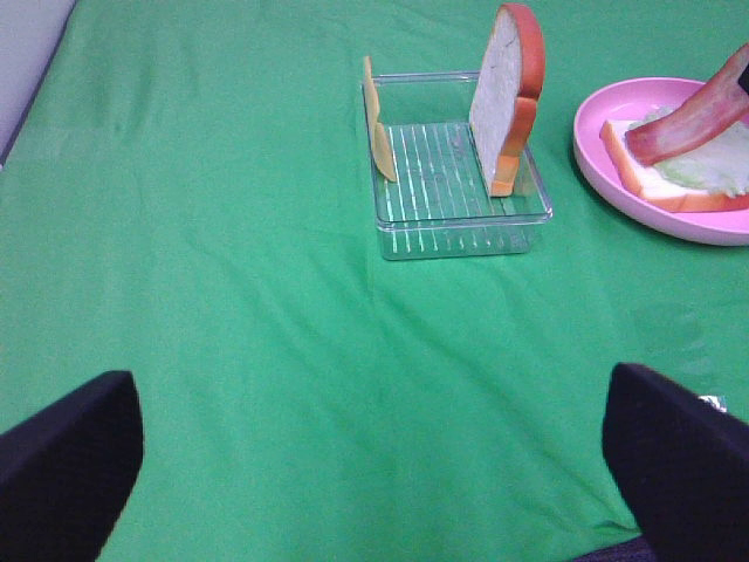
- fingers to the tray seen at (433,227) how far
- Approximately 32 cm.
